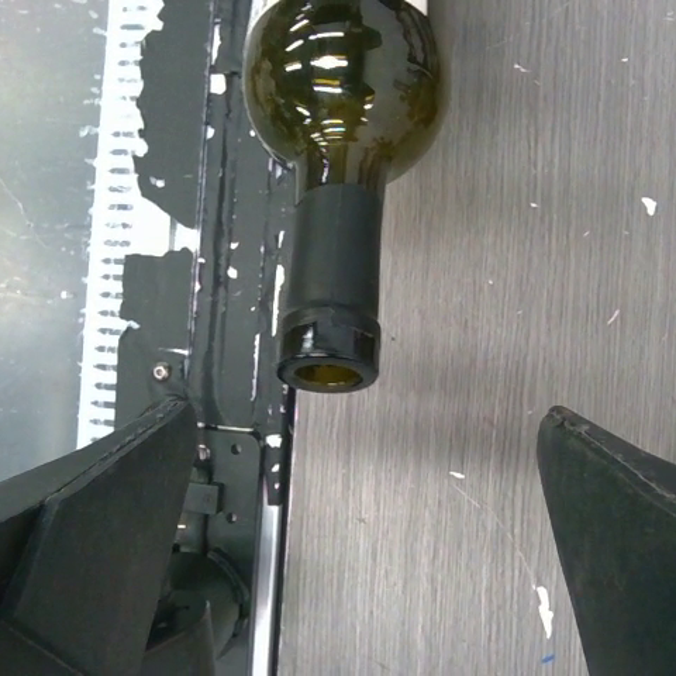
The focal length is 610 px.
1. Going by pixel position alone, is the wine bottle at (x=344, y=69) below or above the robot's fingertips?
above
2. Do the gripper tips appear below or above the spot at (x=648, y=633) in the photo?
above
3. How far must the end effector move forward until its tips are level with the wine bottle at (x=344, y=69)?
4.0 in
